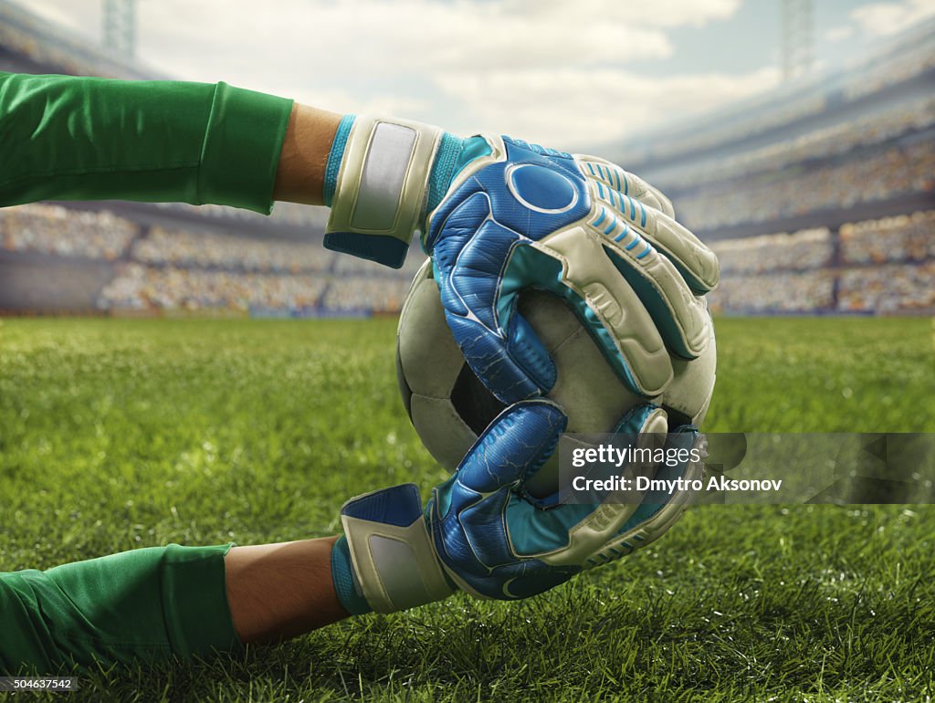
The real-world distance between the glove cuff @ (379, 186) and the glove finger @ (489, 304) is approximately 109 millimetres.
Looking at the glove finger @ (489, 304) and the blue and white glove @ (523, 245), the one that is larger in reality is the blue and white glove.
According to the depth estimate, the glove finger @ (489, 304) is 673 millimetres from the camera.
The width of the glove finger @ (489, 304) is 55 millimetres.
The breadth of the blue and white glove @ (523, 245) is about 150 millimetres.
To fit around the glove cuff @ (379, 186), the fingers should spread 94 millimetres.
